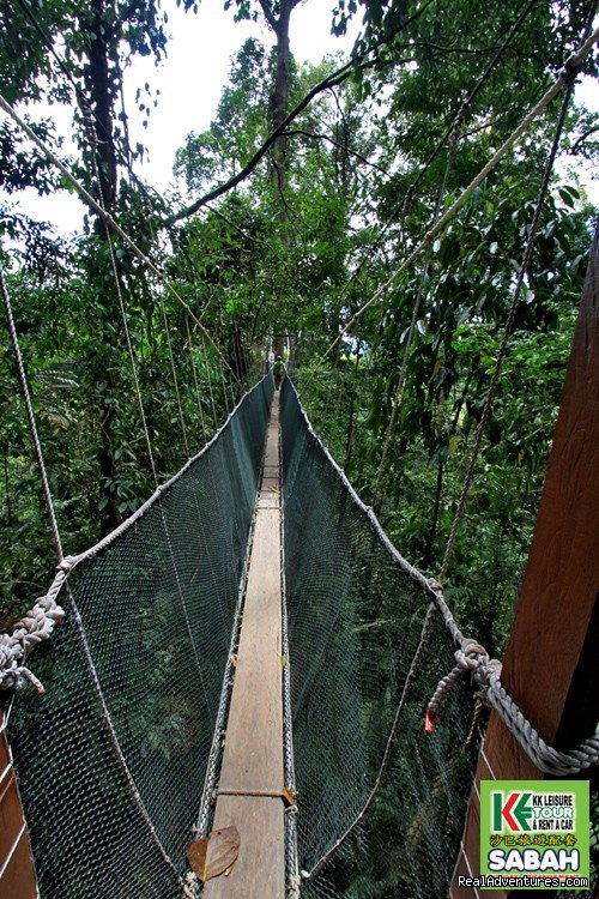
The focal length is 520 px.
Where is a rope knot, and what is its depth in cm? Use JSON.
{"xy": [464, 665], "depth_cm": 96.7}
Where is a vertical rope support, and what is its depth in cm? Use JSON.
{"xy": [507, 331], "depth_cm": 119.0}
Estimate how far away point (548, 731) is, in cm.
78.3
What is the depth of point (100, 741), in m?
1.329
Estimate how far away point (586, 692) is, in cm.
75.3
